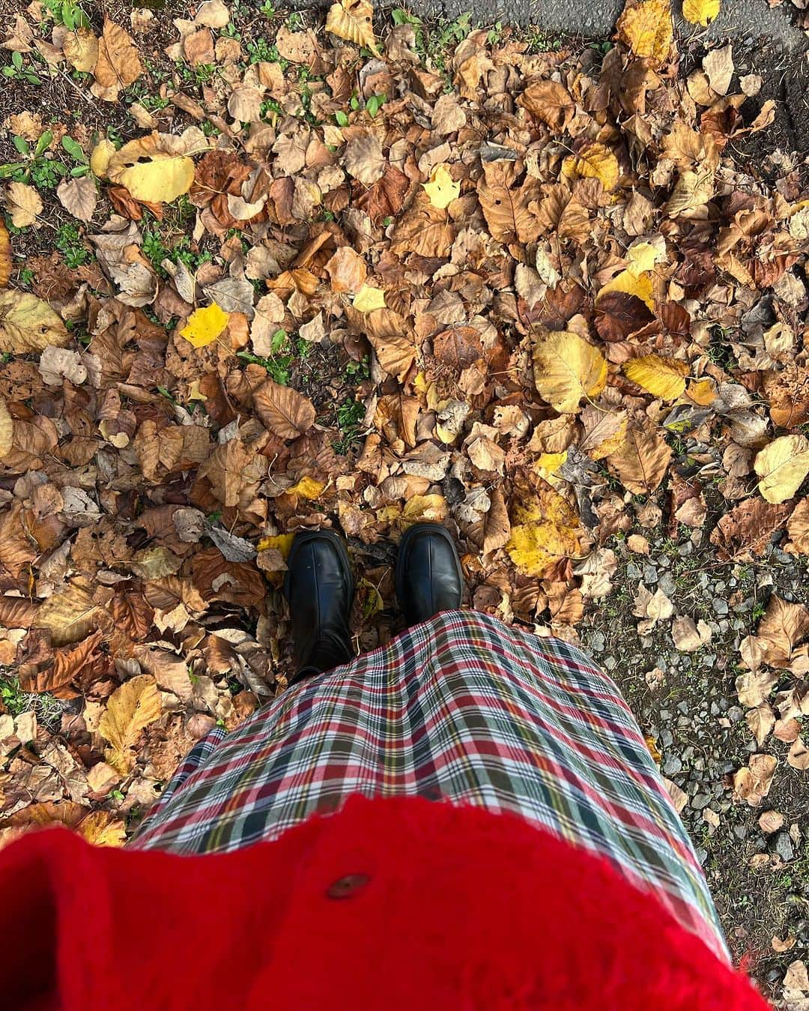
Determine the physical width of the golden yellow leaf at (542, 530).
11.0 cm
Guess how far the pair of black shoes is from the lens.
110.1 cm
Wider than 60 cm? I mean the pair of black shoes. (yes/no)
no
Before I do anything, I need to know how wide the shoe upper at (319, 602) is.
9.6 cm
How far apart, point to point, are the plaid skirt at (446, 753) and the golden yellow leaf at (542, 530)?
50.3 cm
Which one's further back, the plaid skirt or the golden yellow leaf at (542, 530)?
the golden yellow leaf
